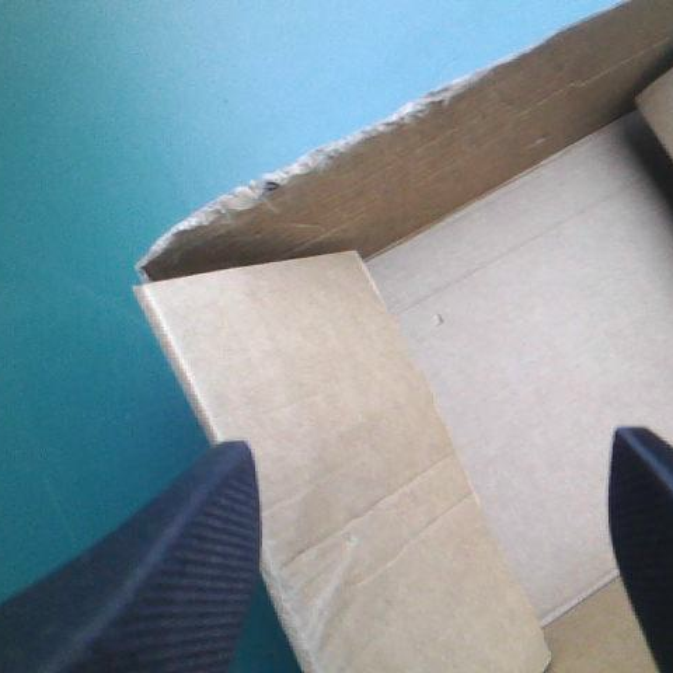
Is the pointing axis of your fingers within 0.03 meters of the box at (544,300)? No.
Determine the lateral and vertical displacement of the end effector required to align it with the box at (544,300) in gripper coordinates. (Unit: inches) Right 2.2 inches / down 1.7 inches.
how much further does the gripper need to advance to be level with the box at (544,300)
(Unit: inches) Around 8.0 inches.
